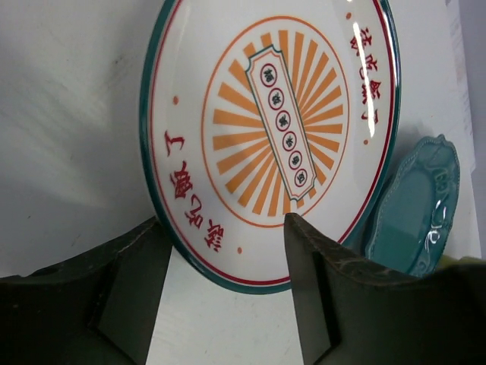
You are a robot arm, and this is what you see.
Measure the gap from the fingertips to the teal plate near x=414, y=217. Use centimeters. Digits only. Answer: 26.9
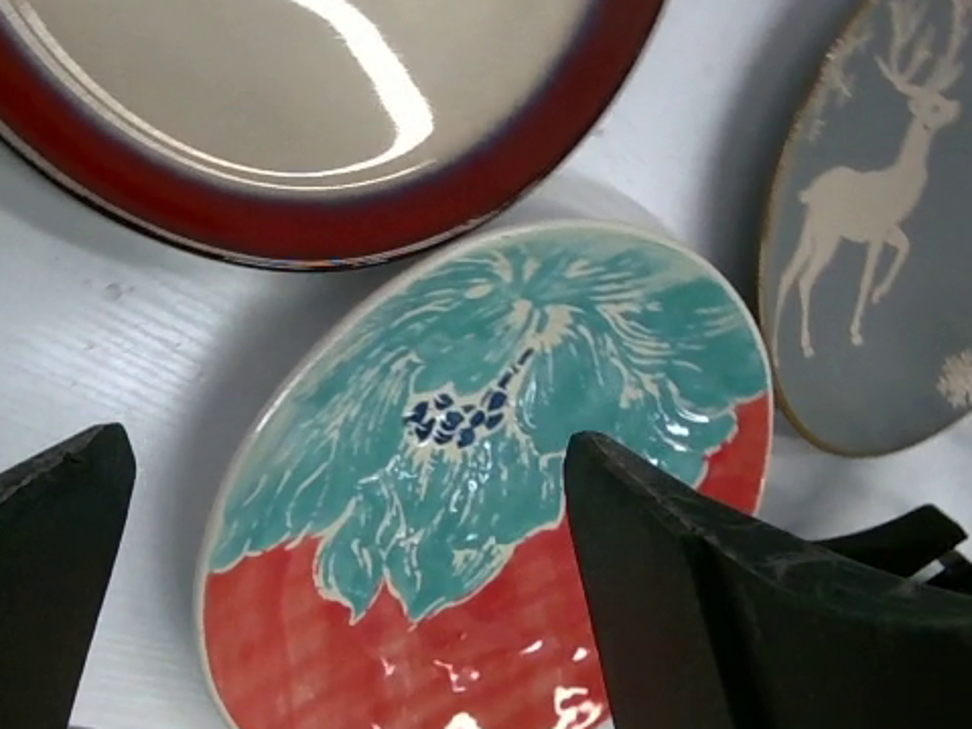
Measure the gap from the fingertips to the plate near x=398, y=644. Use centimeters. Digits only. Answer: 15.3
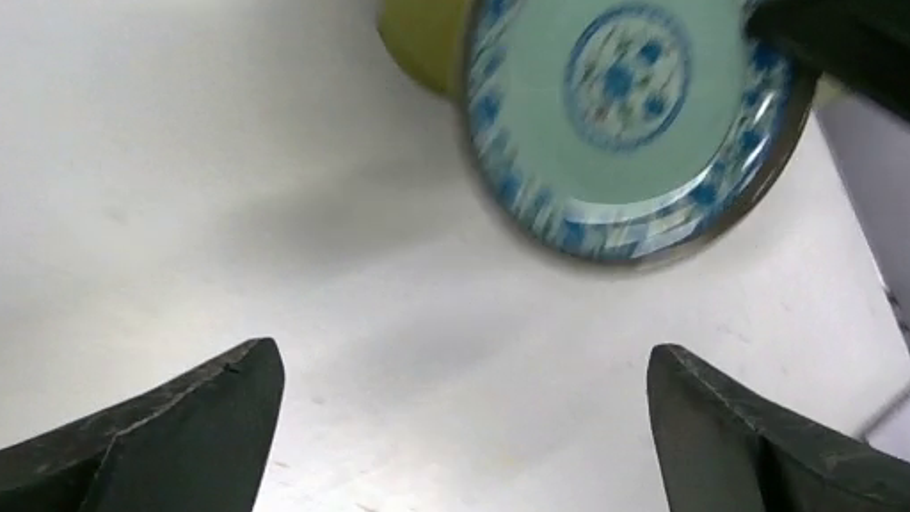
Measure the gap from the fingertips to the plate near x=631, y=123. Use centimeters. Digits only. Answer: 16.3
